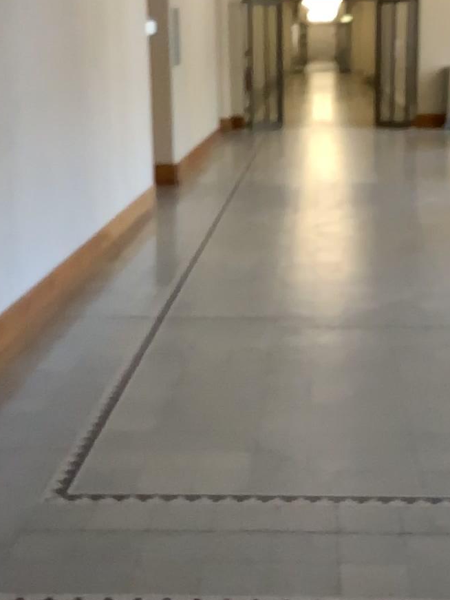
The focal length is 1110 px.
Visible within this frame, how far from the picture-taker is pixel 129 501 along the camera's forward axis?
3697mm

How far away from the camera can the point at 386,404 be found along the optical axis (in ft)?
15.0

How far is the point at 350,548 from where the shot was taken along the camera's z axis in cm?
332

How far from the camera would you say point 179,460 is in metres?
4.04
